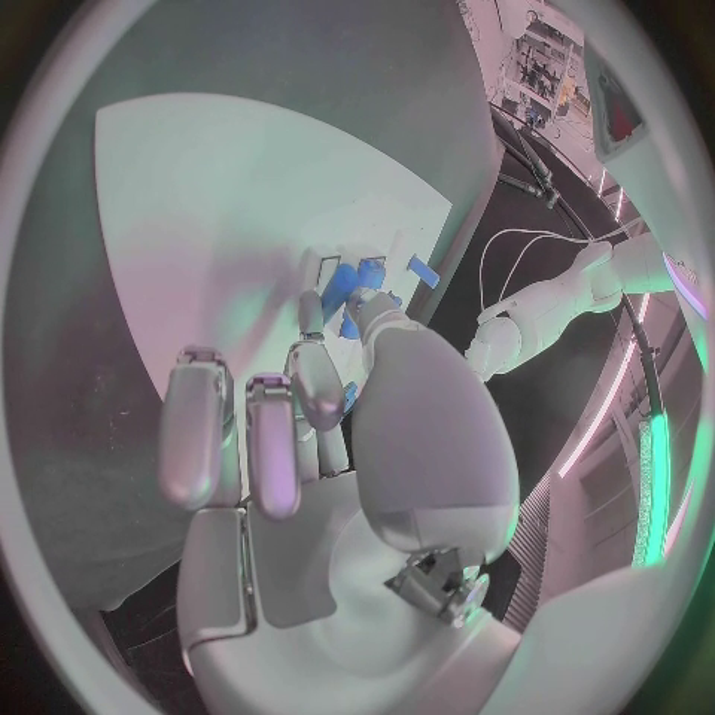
(1) Give the pixel coordinates of the board. If something is missing from the image, reply "skip".
Solution: (x=225, y=209)
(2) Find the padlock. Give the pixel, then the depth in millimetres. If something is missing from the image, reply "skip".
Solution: skip
(3) How far from the camera would you say the point at (x=291, y=285) is?
Solution: roughly 134 millimeters
